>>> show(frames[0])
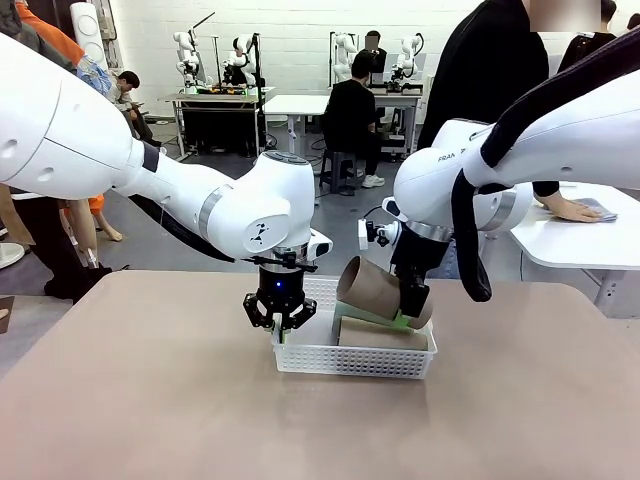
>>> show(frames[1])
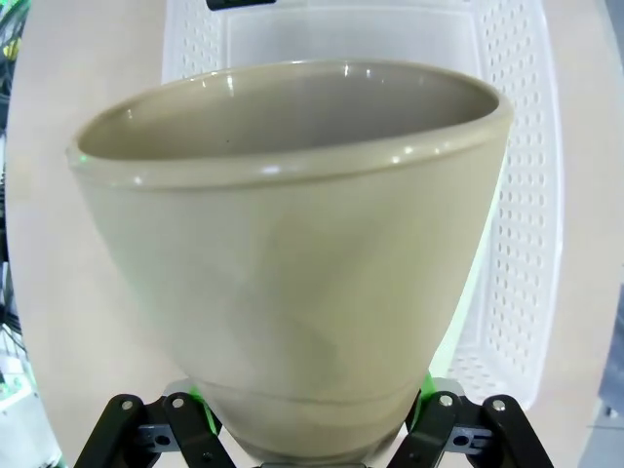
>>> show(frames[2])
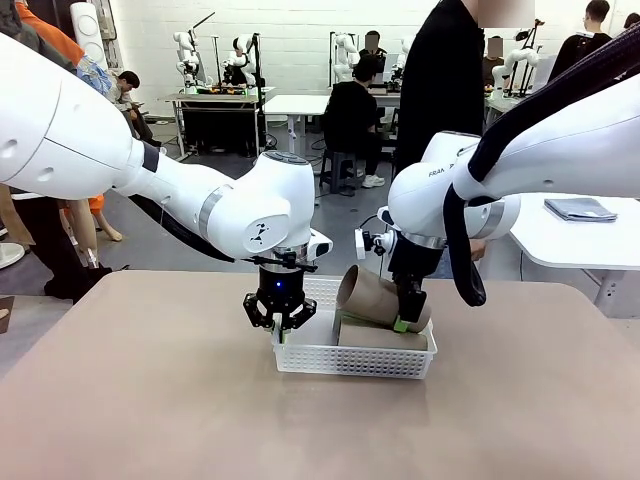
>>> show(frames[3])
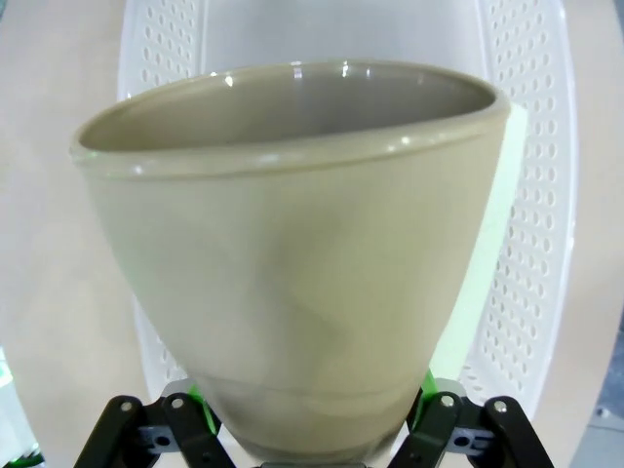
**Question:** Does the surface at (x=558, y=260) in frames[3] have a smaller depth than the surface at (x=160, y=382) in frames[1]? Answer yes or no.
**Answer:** Yes.

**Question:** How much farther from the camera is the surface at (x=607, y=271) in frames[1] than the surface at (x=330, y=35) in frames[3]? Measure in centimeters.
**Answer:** 3.9 cm.

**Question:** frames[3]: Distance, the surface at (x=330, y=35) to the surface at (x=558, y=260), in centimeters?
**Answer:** 18.4 cm.

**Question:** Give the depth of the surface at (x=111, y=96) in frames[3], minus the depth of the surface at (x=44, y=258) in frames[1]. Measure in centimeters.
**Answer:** -5.2 cm.

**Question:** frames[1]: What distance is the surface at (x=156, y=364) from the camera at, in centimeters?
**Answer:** 26.4 cm.

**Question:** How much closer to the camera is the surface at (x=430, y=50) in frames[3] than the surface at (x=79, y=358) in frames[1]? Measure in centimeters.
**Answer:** 7.5 cm.

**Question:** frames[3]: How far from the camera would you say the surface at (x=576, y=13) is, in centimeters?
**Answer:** 17.7 cm.

